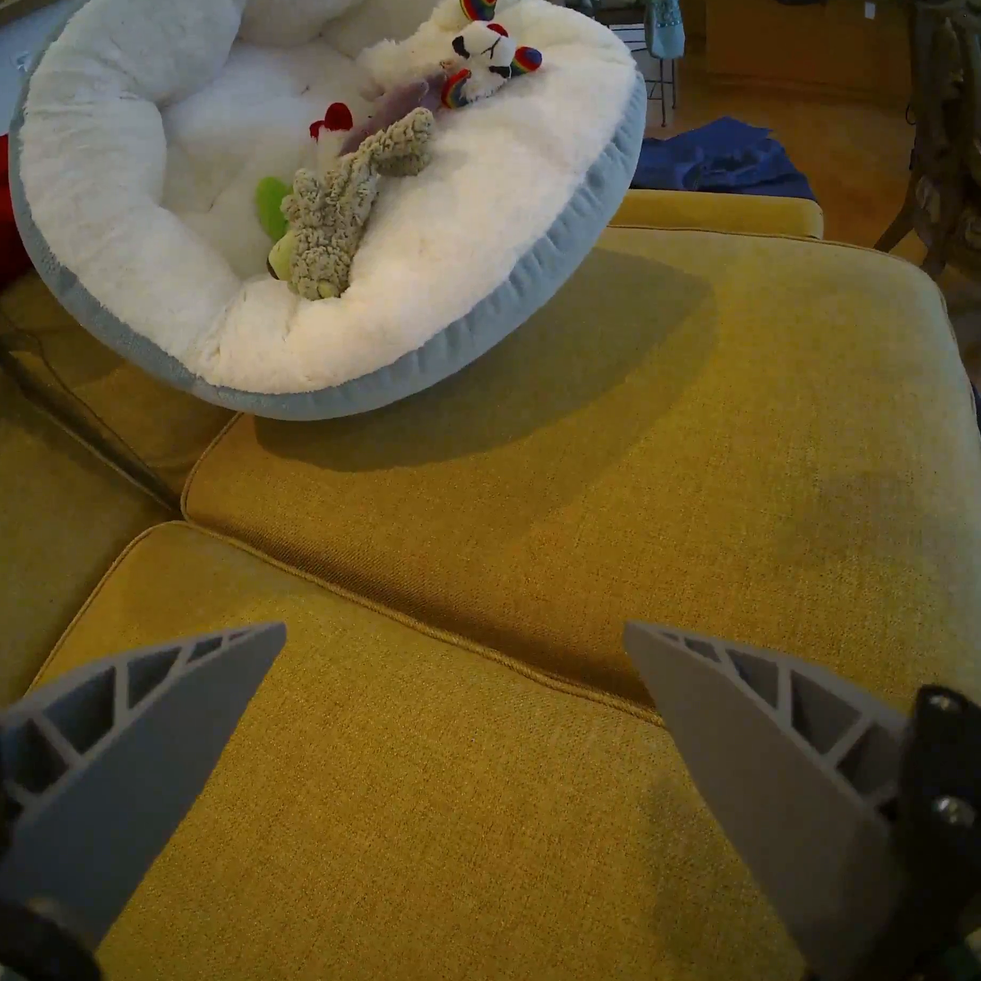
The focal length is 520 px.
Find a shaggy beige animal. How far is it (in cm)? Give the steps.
Pixel: (345, 208)
Opposite edges: (287, 283), (389, 125)
Size in the image = √((389 - 287)² + (283 - 125)²) = 188 px
Real size ≈ 12.3 cm
Depth = focal length × real size / size in the image = 520 × 12.3 / 188 = 34.0 cm
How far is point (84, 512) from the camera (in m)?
0.444
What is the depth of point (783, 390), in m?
0.390
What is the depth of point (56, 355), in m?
0.461
